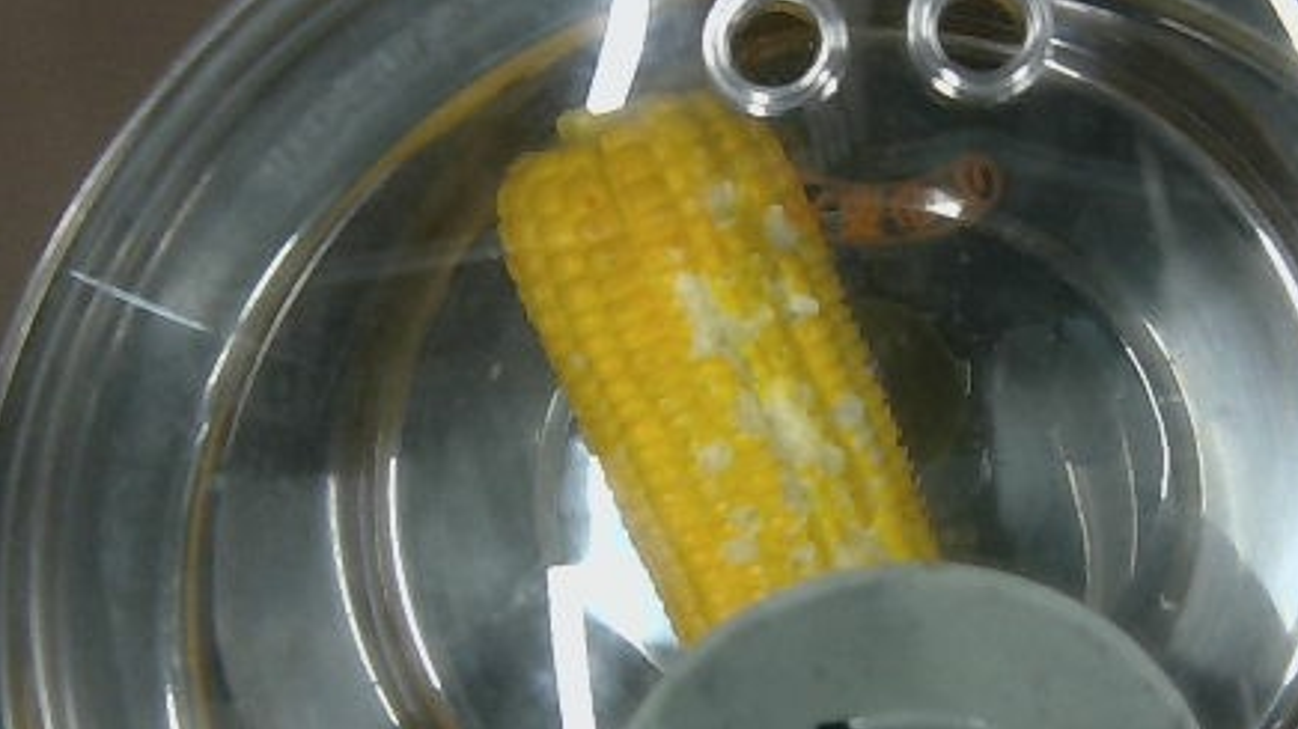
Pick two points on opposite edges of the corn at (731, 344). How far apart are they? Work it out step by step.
True size ≈ 5.0 cm
Opposite edges: (569, 407), (846, 300)
Size in pixels = √((846 − 569)² + (407 − 300)²) = 297 px
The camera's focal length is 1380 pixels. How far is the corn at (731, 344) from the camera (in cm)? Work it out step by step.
Depth = focal length × true size ÷ size in pixels = 1380 × 5.0 ÷ 297 = 23.2 cm
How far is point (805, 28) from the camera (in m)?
0.20
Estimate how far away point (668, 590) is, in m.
0.24
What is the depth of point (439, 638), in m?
0.27
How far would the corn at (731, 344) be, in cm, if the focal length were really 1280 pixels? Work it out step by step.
Depth = focal length × true size ÷ size in pixels = 1280 × 5.0 ÷ 297 = 21.5 cm
